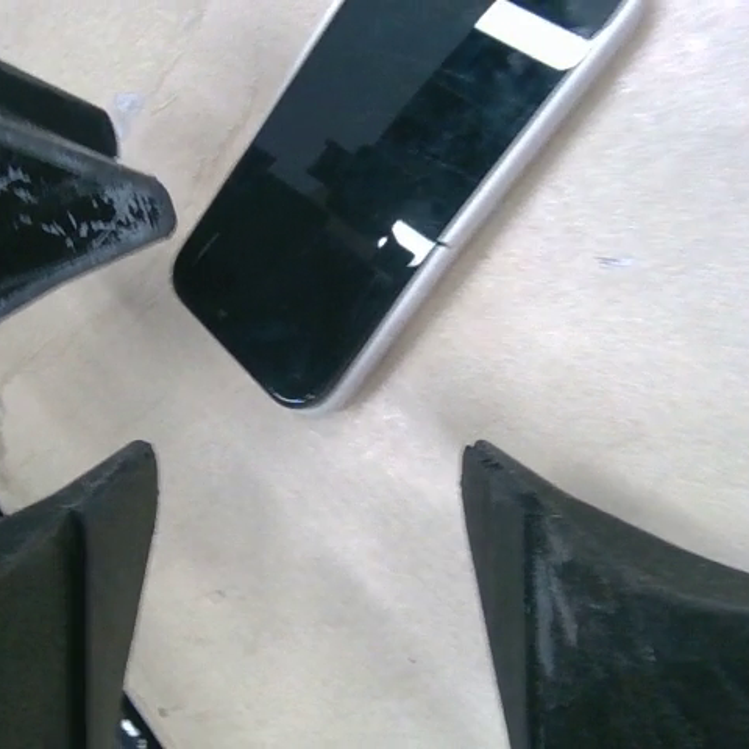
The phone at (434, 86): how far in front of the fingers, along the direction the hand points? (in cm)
9.4 cm
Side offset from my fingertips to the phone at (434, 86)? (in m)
0.033 m right
